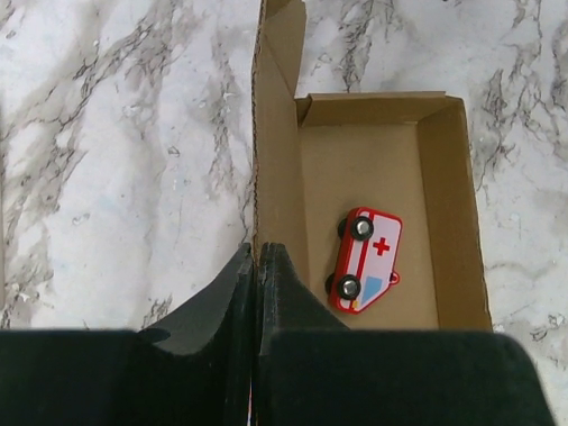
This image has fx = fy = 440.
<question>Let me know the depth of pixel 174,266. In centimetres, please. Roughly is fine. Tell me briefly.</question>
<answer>Along the camera's viewing axis, pixel 174,266 is 30 centimetres out.</answer>
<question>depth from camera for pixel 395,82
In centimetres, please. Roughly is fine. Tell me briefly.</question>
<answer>Pixel 395,82 has a depth from the camera of 34 centimetres.</answer>
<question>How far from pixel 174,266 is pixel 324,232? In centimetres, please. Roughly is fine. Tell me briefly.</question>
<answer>Between pixel 324,232 and pixel 174,266, the distance is 11 centimetres.</answer>
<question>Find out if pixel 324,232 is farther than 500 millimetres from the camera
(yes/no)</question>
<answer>no</answer>
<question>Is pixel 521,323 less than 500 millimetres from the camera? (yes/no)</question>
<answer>yes</answer>
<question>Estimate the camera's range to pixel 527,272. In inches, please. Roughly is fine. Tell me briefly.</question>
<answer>From where the picture was taken, pixel 527,272 is about 13 inches away.</answer>
